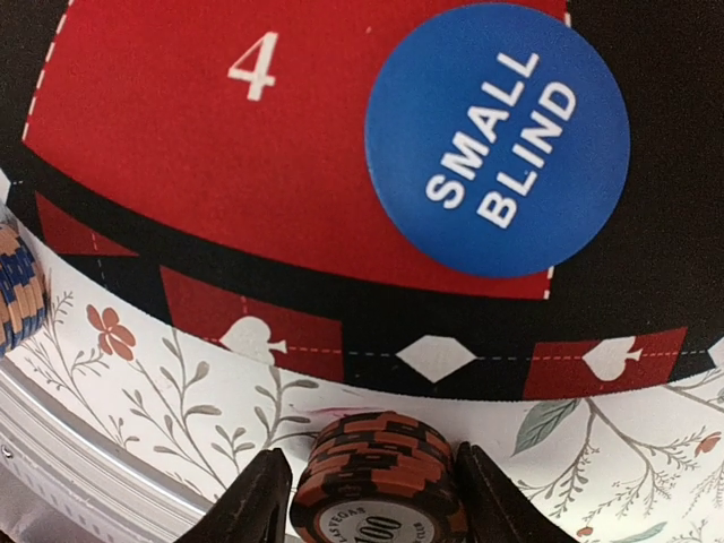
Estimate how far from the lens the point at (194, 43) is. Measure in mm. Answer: 61 mm
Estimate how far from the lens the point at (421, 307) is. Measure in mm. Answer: 76 mm
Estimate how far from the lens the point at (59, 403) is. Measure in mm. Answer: 114 mm
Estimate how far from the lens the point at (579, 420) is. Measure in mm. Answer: 86 mm
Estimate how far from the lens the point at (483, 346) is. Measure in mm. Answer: 78 mm
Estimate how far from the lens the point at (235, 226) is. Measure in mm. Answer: 74 mm
